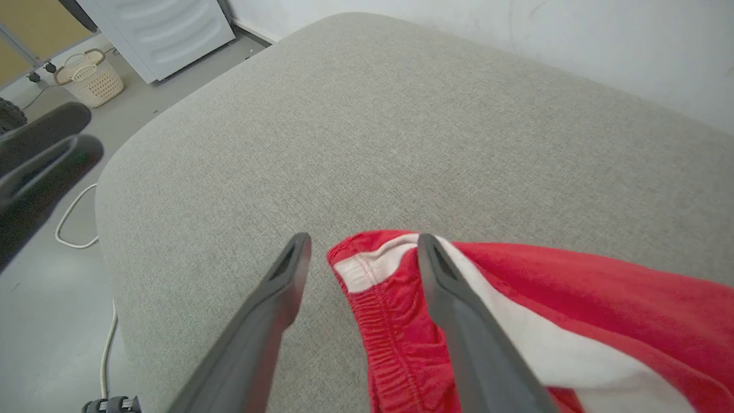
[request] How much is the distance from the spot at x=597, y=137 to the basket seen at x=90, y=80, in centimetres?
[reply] 182.5
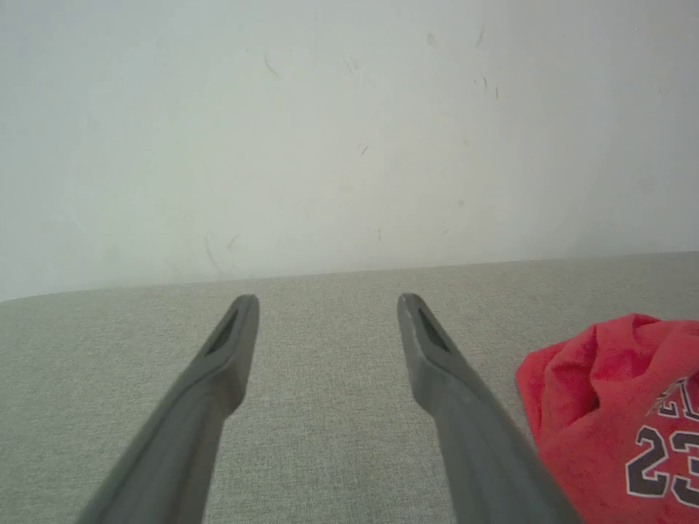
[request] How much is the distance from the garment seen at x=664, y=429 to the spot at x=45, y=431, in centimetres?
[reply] 36.1
